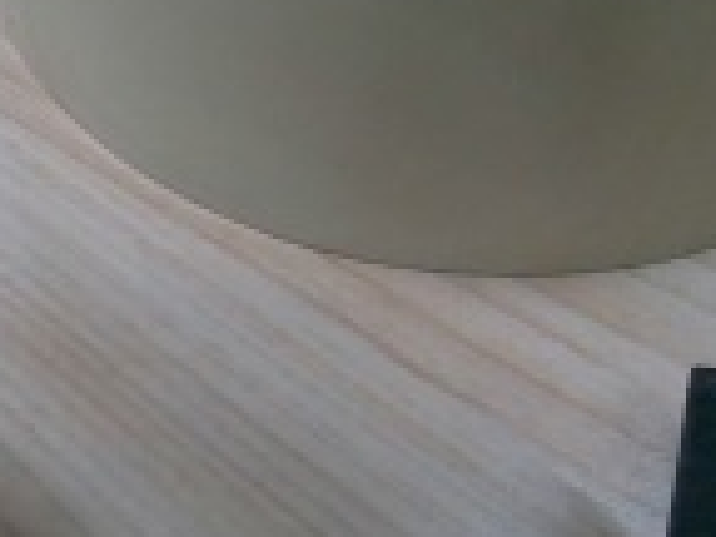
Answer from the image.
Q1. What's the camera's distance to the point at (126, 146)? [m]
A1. ~0.127 metres.

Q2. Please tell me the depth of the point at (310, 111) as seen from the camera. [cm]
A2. ~10.8 centimetres.

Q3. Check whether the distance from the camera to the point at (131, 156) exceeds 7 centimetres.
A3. Yep.

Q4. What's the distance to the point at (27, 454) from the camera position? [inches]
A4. ~4.2 inches.

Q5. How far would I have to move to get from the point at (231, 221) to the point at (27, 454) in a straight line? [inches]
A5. ~1.4 inches.

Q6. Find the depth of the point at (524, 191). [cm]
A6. ~11.3 centimetres.

